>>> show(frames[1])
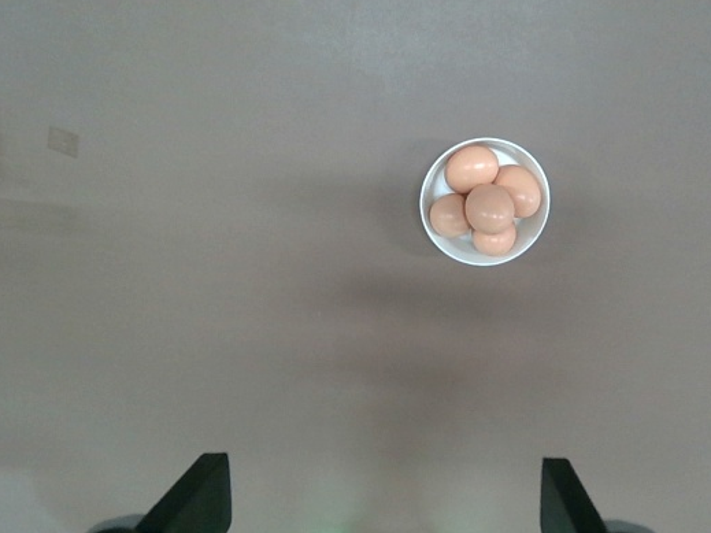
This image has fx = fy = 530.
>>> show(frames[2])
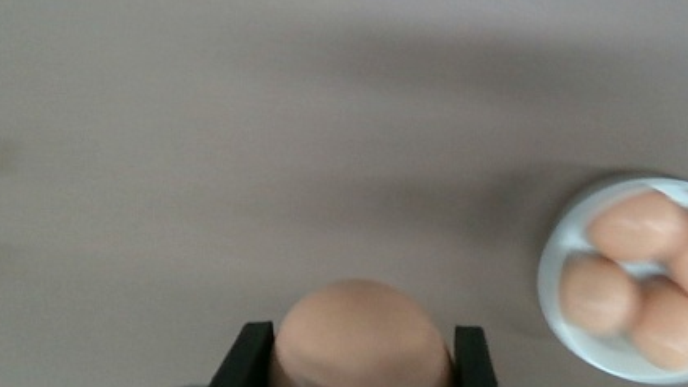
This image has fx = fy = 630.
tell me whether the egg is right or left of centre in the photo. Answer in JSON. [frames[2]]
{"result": "right"}
